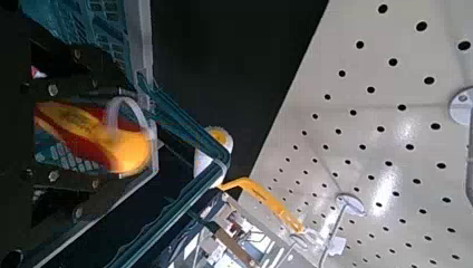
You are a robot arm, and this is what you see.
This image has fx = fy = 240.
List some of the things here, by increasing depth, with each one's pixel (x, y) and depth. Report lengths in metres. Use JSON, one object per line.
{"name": "teal plastic basket", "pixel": [122, 28], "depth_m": 0.211}
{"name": "white pegboard", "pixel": [364, 113], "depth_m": 0.229}
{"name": "white bottle with yellow cap", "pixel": [202, 161], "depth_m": 0.282}
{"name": "yellow plastic hook", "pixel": [251, 187], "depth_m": 0.294}
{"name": "metal pegboard hook", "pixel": [349, 203], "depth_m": 0.301}
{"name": "metal pegboard hook", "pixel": [299, 240], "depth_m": 0.432}

